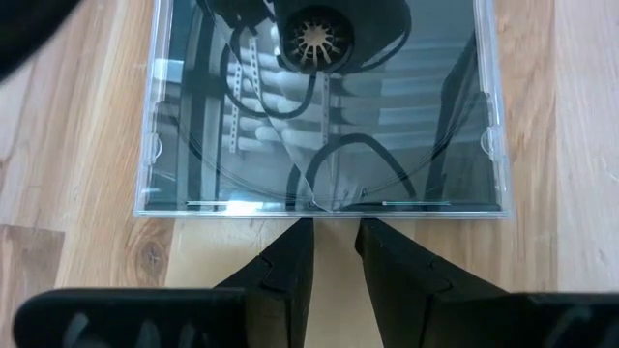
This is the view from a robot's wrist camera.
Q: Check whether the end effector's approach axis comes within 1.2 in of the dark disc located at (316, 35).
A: Nope
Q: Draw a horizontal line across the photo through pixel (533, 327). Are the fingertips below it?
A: Nope.
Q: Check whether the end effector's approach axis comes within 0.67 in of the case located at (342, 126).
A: Nope
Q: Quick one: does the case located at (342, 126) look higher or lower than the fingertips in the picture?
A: The case located at (342, 126) is higher in the picture.
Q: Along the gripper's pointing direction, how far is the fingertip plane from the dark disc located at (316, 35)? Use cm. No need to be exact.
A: Estimated 3 cm.
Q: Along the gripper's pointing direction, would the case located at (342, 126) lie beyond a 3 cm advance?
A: Nope
